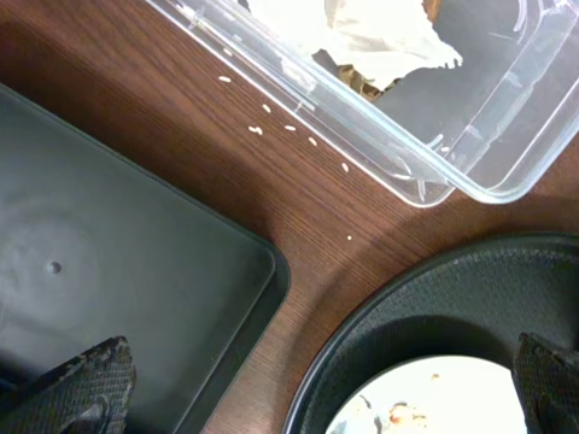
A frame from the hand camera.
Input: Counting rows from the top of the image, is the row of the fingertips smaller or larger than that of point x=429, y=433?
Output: Smaller
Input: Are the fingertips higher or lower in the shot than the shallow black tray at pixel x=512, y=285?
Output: Lower
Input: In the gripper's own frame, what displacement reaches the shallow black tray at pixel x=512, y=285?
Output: Right by 13.9 centimeters; down by 10.0 centimeters; forward by 16.8 centimeters
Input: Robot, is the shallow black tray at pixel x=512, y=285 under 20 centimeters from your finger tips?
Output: No
